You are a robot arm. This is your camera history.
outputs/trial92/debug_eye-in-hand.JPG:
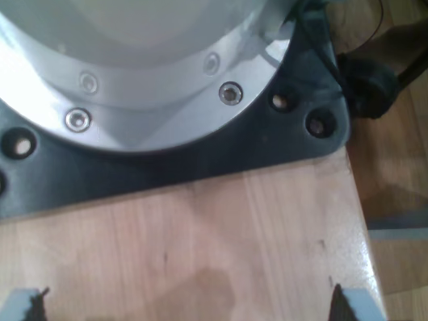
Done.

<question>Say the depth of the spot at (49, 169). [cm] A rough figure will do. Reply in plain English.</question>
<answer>Somewhere near 17 centimeters.</answer>
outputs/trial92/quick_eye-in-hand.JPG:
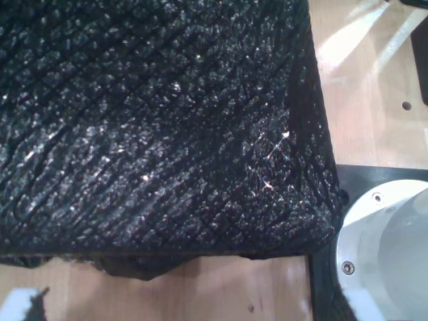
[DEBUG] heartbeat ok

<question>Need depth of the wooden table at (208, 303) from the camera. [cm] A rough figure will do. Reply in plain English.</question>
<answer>Around 30 centimeters.</answer>
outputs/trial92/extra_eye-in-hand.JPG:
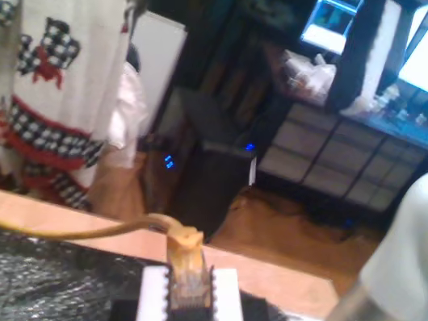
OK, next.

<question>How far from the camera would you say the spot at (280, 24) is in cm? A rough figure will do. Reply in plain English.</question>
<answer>Close to 218 centimeters.</answer>
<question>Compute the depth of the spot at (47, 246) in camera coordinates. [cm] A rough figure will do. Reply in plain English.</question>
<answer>Close to 51 centimeters.</answer>
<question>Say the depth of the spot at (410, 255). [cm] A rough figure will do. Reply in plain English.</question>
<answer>It's about 53 centimeters away.</answer>
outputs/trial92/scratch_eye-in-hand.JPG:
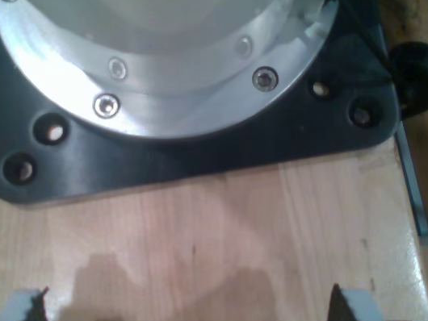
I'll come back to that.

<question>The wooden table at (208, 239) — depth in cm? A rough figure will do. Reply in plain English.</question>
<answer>About 17 centimeters from the camera.</answer>
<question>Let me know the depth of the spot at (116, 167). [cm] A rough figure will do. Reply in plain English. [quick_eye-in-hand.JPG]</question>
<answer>It's about 22 centimeters away.</answer>
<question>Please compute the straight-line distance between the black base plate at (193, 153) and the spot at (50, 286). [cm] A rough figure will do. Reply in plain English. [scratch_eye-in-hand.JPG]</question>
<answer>About 7 centimeters.</answer>
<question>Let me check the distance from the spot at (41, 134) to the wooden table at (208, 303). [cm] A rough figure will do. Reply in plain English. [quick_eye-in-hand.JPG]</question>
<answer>They're about 15 centimeters apart.</answer>
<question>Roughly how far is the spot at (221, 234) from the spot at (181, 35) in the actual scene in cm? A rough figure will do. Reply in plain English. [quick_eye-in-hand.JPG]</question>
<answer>~10 centimeters</answer>
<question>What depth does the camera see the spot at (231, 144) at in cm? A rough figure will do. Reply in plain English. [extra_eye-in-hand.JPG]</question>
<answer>I'd say 181 centimeters.</answer>
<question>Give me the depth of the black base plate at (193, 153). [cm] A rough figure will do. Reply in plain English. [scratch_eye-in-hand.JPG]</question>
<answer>Roughly 17 centimeters.</answer>
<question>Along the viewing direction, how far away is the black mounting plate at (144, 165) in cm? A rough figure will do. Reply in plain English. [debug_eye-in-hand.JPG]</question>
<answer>Depth: 18 centimeters.</answer>
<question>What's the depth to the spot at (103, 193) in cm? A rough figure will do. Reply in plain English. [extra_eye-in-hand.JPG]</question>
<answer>Around 203 centimeters.</answer>
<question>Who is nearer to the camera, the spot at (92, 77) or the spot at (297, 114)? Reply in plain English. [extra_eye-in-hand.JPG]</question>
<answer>The spot at (92, 77) is closest.</answer>
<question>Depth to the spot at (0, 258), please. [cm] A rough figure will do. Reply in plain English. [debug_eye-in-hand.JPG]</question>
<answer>It's roughly 17 centimeters from the lens.</answer>
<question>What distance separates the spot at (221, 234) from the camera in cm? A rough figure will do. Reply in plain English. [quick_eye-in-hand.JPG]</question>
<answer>The depth is 22 centimeters.</answer>
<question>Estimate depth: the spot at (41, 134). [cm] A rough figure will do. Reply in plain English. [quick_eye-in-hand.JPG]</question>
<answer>That's 21 centimeters.</answer>
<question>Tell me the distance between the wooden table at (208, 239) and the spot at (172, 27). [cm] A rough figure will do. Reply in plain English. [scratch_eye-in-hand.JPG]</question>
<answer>The distance is about 8 centimeters.</answer>
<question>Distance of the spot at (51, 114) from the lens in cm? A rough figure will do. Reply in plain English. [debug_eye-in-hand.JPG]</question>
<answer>The camera is 16 centimeters from the spot at (51, 114).</answer>
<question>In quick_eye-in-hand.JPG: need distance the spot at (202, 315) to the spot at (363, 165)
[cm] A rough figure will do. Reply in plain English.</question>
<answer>That's roughly 15 centimeters.</answer>
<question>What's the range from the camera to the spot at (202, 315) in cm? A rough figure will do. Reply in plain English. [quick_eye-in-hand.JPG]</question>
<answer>It's roughly 30 centimeters from the lens.</answer>
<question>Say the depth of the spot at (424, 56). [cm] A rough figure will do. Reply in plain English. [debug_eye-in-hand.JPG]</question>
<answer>31 centimeters or so.</answer>
